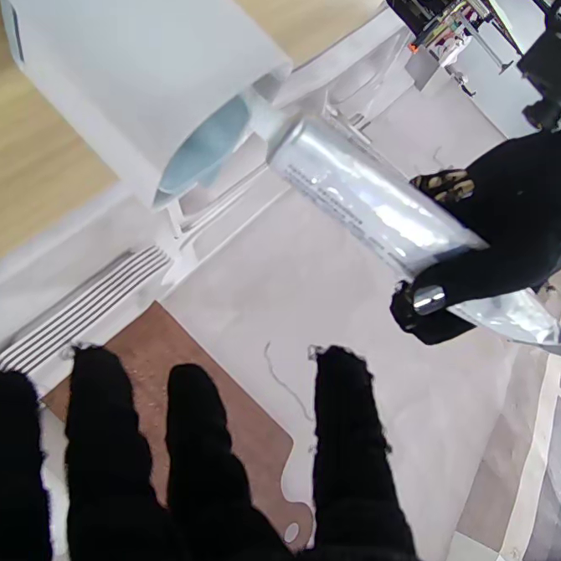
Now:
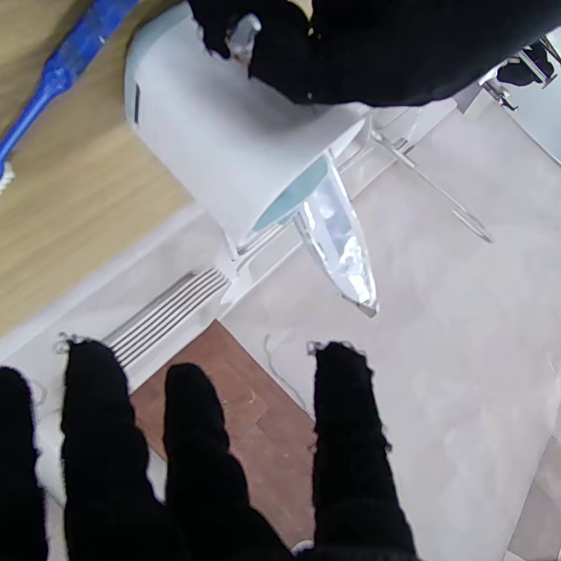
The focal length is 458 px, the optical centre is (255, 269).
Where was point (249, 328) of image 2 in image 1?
[193, 311]
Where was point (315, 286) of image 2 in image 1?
[264, 266]
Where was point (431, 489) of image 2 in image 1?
hidden
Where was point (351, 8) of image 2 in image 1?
out of view
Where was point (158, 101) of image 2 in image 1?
[41, 31]
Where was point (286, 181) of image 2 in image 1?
[194, 128]
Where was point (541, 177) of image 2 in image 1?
hidden
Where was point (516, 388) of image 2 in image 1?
[467, 368]
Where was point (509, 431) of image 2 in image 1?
[460, 411]
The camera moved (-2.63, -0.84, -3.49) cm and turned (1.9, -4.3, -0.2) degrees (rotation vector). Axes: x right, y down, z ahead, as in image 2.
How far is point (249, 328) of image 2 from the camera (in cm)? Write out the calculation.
Match in image 1: (193, 311)
Lens distortion: small
With the camera's turn undone = (193, 311) rotated by (-1.9, 4.3, 0.2) degrees = (227, 326)
Parallax in x = 227 − 249 = -22 px
Pixels from centre = 227 − 255 = -28 px
Depth = (focal length × move right − pixels from centre × move ahead) / parallax = (458 × (-2.63) − (-28) × (-3.49)) / (-22) = (-1204.54 − 97.72) / (-22) = -1302.26 / (-22) = 59.2 cm
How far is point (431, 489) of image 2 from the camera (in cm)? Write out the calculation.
Match in image 1: hidden, so can't triangulate
Depth ≈ 59.7 cm
